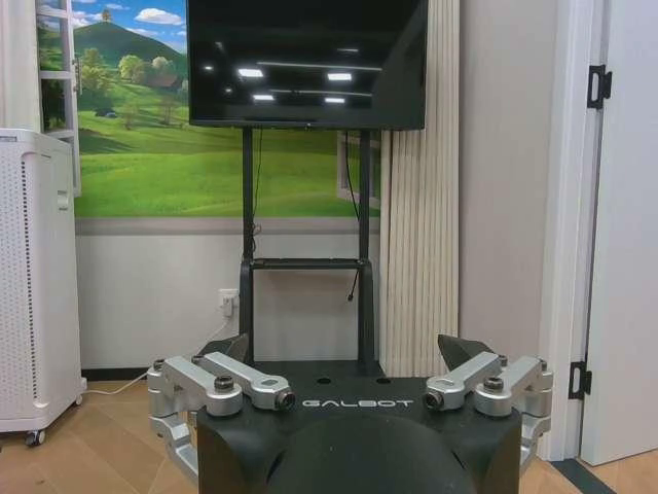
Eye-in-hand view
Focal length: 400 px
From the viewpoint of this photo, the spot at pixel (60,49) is 67.1 in away.
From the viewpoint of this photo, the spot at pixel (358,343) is 73.0 in away.
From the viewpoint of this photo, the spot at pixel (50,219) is 54.2 in away.
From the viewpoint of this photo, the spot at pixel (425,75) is 62.9 in away.
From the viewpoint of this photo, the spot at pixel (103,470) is 48.4 in away.
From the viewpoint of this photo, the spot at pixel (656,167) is 48.2 in away.
